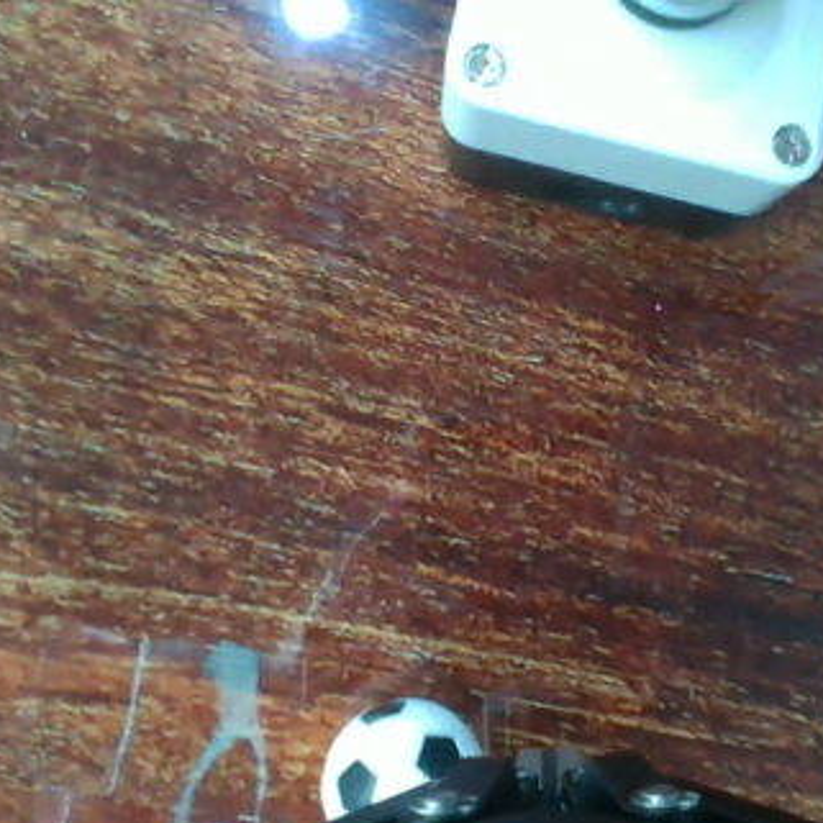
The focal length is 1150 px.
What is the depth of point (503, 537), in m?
0.277
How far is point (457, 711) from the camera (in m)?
0.276
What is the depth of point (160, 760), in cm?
26.7
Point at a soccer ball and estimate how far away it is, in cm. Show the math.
Position in the image: (401, 744)
Edge pixels: (321, 777), (461, 721)
Apparent size = √((461 − 321)² + (777 − 721)²) = 151 px
Physical size ≈ 3.2 cm
Distance from the camera = focal length × physical size ÷ apparent size = 1150 × 3.2 ÷ 151 = 24.4 cm
